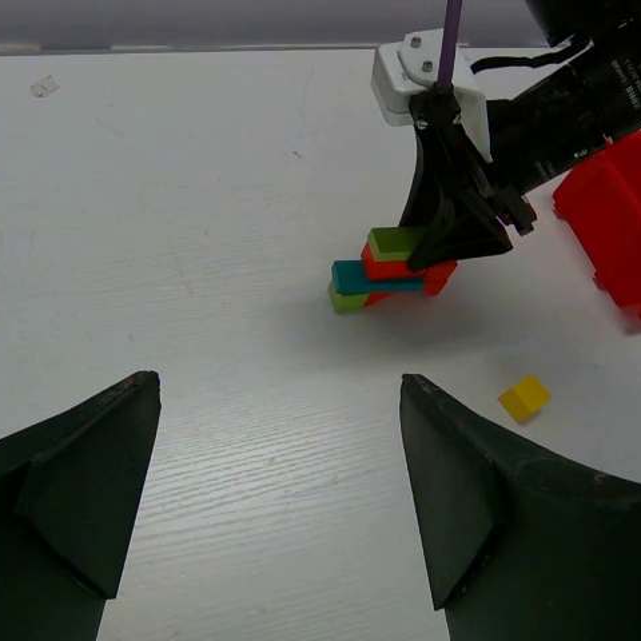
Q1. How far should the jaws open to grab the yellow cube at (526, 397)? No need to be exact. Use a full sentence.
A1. The yellow cube at (526, 397) has a width of 0.03 m.

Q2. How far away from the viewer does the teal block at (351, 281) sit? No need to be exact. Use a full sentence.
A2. The teal block at (351, 281) appears at a camera distance of 0.43 m.

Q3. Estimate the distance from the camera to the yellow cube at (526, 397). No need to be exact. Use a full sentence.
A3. From the viewpoint of this photo, the yellow cube at (526, 397) is 0.41 m away.

